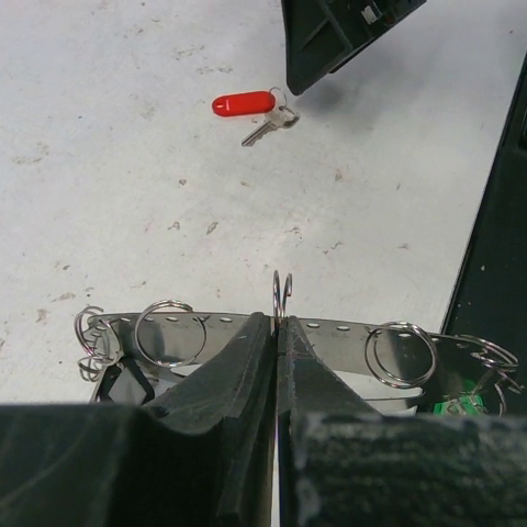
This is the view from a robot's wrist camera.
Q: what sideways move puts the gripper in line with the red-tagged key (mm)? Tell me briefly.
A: Should be 29 millimetres left.
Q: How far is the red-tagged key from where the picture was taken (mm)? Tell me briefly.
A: Close to 365 millimetres.
